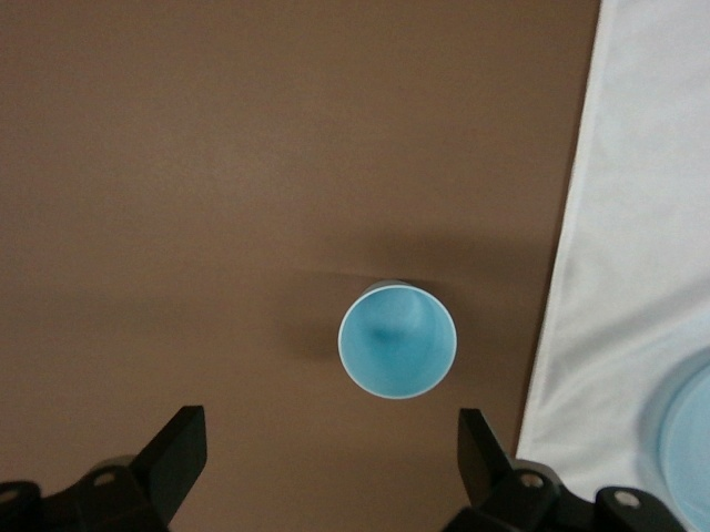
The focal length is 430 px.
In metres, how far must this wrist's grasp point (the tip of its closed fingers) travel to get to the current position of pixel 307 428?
0.226

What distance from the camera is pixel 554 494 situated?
3.94 inches

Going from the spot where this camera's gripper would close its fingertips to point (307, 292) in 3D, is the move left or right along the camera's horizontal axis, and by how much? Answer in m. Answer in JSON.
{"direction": "left", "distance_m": 0.032}

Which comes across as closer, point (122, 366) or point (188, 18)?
point (188, 18)

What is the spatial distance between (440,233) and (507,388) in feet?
0.481

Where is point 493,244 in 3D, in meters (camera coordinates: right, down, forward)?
(0.110, -0.022, 0.352)

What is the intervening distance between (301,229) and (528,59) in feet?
0.731

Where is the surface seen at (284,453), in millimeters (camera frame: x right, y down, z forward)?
(-65, 162, 378)

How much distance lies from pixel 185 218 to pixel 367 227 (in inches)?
5.86

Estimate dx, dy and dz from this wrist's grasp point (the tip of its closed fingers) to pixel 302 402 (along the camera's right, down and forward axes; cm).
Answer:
(-3.8, 5.2, 20.7)

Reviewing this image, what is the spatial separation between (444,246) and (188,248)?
21.1 cm

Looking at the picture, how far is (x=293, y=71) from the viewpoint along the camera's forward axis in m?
0.334

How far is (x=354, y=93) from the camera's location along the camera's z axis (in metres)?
0.336

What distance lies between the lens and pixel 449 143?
341 millimetres

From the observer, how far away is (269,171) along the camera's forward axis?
1.132ft

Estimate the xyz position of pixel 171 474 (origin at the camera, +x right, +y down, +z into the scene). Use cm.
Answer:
(-5.4, 5.9, 12.4)

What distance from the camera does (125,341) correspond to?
0.365m

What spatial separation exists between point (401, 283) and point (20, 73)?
342 millimetres

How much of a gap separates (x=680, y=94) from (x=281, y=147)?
0.317 m

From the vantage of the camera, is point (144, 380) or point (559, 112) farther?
point (144, 380)

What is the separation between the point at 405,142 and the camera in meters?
0.341

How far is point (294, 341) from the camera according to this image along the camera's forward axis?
0.364 m

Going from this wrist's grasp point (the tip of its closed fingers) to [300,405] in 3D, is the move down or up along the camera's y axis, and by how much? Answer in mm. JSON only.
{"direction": "down", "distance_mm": 54}

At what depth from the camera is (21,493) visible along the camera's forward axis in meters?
0.098
